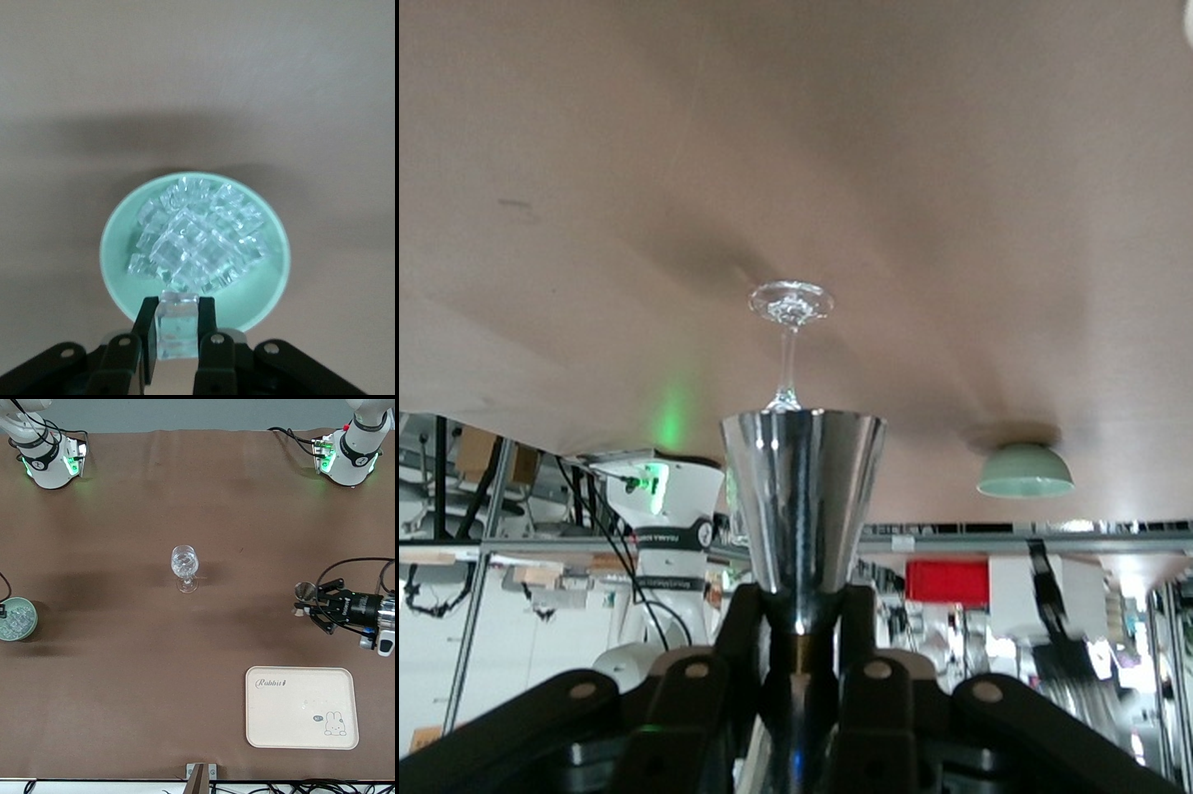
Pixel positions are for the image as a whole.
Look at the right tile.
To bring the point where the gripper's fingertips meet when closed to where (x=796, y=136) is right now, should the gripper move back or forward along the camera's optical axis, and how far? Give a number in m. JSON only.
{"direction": "forward", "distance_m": 0.184}

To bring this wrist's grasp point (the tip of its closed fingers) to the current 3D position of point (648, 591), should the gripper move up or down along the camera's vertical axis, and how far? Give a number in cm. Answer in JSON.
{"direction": "down", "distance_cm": 24.3}

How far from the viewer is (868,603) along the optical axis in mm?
148

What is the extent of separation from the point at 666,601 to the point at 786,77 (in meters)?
0.886

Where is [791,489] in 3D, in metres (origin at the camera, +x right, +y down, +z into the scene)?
(-0.001, 0.020, 0.140)

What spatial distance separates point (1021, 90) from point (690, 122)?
0.170 metres

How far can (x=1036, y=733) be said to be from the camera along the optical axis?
9.5 centimetres

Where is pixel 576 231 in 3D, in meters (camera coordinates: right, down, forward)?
(-0.149, -0.114, 0.451)

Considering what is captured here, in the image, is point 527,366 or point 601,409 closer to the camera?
point 527,366

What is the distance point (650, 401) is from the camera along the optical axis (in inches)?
31.27

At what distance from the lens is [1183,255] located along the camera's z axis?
1.384 feet

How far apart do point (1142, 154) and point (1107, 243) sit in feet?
0.288

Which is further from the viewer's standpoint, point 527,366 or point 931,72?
point 527,366

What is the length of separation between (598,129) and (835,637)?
0.315 m

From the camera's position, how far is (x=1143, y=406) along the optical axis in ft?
2.325

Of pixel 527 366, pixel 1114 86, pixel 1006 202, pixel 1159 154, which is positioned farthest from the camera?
pixel 527 366

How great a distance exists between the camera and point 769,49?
0.970 ft

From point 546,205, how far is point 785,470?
1.167 feet

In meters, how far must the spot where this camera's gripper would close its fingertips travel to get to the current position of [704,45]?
0.266

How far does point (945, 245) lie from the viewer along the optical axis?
1.424 feet

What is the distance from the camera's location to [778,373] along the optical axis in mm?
678

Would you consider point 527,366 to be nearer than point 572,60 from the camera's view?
No

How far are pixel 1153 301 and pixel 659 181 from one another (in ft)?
1.239

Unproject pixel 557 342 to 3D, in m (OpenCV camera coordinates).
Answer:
(-0.232, -0.052, 0.642)

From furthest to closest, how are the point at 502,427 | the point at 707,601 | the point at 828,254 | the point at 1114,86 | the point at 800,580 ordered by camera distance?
1. the point at 707,601
2. the point at 502,427
3. the point at 828,254
4. the point at 1114,86
5. the point at 800,580

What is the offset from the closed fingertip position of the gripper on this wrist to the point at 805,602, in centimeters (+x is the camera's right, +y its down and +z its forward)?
(0.0, -2.0, -2.6)

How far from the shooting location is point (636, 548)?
1.062 m
